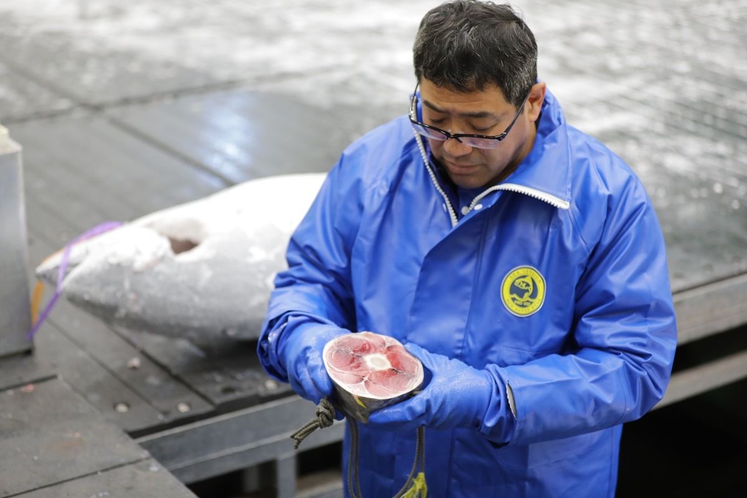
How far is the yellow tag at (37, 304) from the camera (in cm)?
387.7
